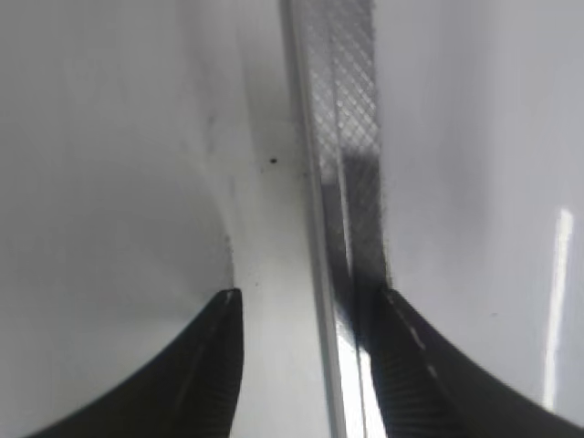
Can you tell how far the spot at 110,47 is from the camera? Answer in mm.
112
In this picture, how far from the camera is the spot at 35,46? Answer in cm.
11.1
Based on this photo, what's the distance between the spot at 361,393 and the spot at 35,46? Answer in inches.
5.2
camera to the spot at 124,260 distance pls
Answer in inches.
5.0
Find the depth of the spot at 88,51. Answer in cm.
11.1
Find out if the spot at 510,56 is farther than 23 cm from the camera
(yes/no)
No.
